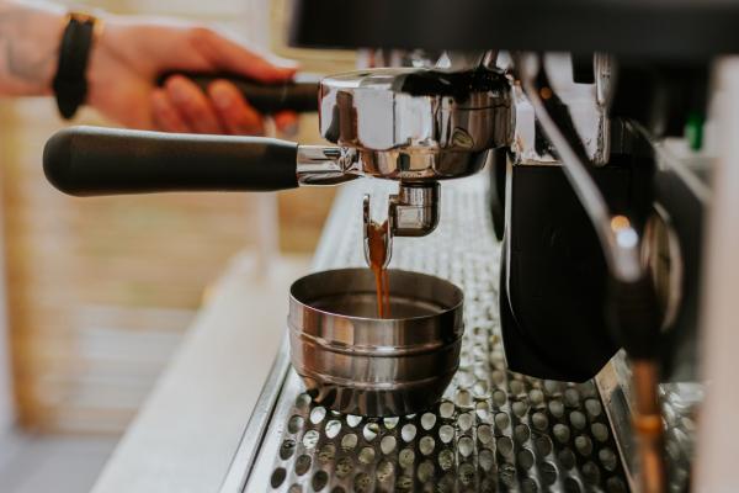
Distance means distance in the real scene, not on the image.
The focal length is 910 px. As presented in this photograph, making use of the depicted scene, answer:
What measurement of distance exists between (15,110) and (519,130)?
6.02 ft

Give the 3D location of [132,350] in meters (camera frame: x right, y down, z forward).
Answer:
(-0.61, 0.27, 2.34)

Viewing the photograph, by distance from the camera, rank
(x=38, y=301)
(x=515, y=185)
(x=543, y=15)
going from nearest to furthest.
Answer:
(x=543, y=15) → (x=515, y=185) → (x=38, y=301)

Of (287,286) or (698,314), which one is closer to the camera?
(698,314)

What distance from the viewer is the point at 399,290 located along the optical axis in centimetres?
65

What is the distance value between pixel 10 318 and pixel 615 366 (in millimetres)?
2015

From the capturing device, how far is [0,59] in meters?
1.16

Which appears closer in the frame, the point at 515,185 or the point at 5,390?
the point at 515,185

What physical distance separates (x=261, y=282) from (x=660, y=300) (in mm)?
1117

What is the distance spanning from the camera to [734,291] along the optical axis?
331 millimetres

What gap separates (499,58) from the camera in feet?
2.17

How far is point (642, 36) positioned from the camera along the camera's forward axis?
32 centimetres

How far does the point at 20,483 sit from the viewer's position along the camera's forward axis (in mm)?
2141

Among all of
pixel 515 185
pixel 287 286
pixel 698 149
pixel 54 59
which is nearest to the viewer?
pixel 698 149

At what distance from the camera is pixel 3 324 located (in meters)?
2.28

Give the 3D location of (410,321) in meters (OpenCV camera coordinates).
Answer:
(0.02, 0.04, 0.54)

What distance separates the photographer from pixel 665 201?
47 cm

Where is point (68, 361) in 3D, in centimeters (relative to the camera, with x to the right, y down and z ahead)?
(-78, 30, 236)

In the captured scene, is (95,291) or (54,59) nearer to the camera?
(54,59)

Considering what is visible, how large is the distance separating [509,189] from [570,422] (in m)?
0.15

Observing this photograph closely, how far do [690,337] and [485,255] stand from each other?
1.73 ft

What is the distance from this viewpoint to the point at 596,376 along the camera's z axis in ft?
2.04

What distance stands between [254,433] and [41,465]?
73.3 inches
